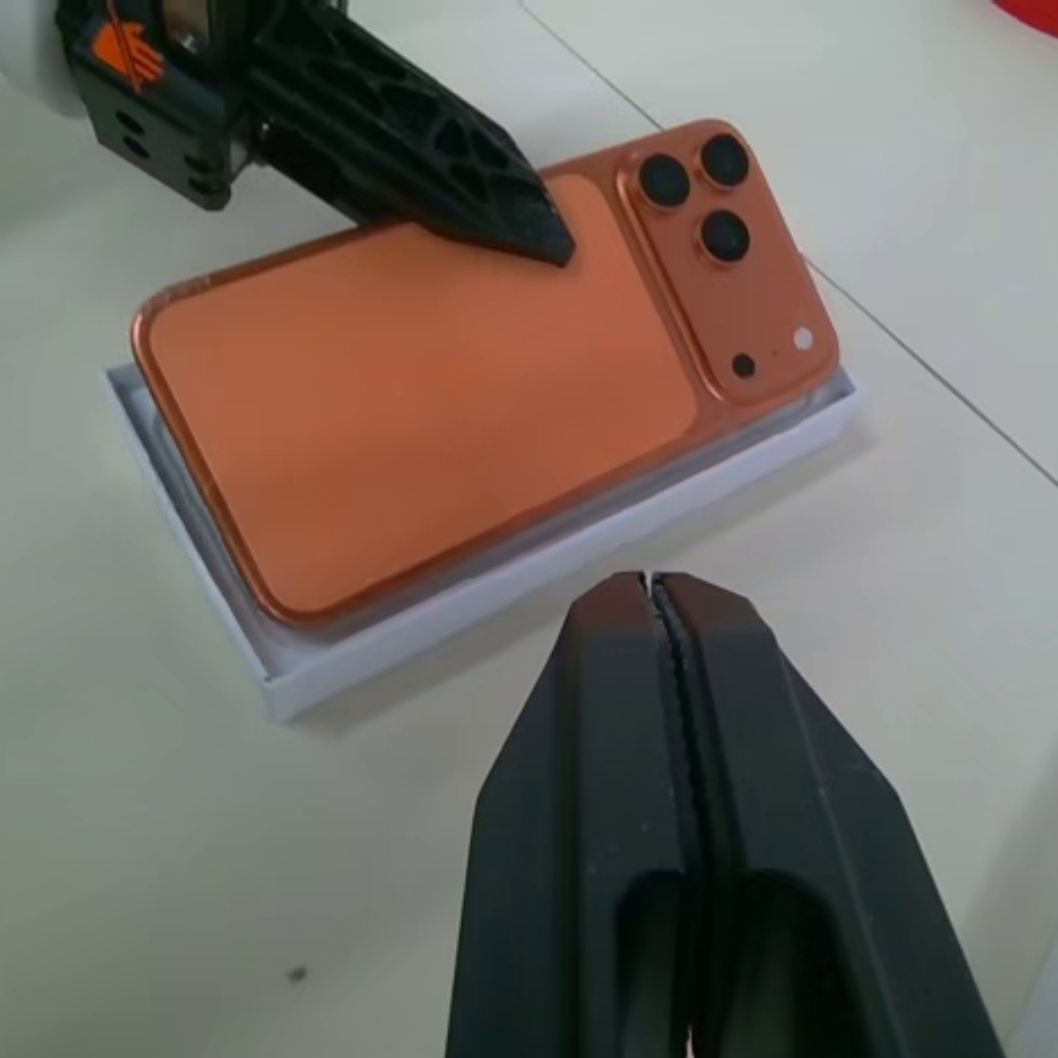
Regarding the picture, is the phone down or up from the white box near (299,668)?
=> Up
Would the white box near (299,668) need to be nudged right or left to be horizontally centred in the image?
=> Right
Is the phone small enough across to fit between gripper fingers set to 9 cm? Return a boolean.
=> True
